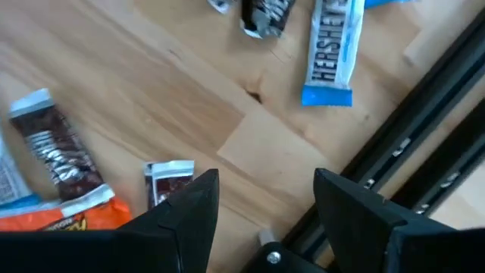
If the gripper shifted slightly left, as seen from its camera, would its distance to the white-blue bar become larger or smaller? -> Larger.
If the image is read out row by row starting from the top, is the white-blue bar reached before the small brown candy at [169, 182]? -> Yes.
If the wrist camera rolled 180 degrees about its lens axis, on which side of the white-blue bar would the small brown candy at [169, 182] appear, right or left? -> Right.
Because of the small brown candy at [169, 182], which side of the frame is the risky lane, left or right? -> Left.
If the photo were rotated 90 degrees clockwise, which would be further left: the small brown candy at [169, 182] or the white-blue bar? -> The small brown candy.
